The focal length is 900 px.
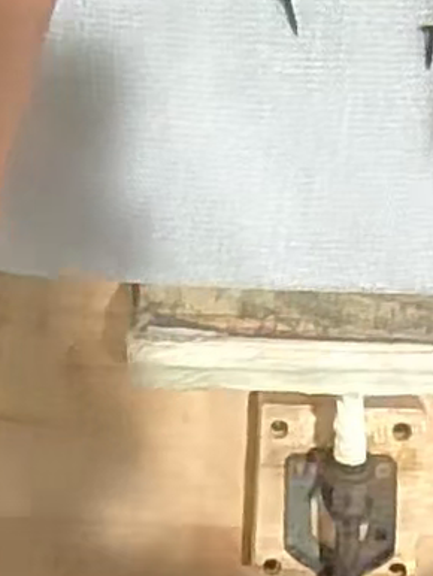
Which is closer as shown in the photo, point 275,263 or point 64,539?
point 275,263

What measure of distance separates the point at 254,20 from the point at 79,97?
3.32 inches

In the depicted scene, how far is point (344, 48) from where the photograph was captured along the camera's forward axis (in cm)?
38.0

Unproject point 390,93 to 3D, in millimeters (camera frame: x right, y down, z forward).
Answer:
(76, -84, 386)

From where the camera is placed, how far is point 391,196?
1.306ft

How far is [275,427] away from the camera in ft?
1.568

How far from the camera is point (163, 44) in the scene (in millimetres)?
380

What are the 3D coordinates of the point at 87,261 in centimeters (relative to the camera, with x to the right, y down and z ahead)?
(-6.0, -1.2, 41.3)

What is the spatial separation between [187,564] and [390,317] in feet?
0.652

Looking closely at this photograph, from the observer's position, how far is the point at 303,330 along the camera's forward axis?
0.423 metres

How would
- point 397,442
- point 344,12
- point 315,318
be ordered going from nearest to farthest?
1. point 344,12
2. point 315,318
3. point 397,442

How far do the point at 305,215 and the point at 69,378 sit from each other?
17.8 cm

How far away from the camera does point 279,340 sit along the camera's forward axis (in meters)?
0.415

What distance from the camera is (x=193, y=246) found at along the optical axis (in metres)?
0.408

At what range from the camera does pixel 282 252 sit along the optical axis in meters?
0.407

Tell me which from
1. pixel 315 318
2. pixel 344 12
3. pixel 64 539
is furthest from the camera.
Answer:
pixel 64 539

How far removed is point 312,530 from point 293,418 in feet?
0.194

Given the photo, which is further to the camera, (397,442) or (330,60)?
(397,442)

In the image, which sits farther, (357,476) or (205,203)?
(357,476)

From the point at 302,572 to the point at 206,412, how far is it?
0.307ft

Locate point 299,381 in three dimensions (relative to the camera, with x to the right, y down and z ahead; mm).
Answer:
(37, 41, 417)

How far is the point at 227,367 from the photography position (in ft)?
1.363
